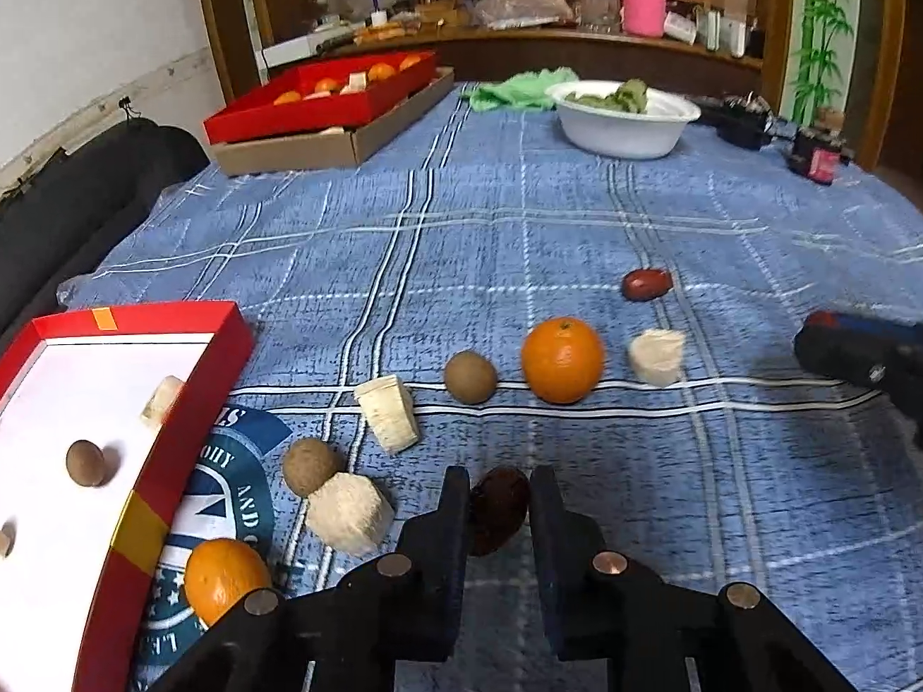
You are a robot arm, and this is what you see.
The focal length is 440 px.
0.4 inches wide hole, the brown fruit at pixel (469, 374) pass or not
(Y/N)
N

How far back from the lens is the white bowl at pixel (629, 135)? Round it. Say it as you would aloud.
thirteen inches

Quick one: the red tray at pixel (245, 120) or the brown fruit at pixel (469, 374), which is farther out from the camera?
the red tray

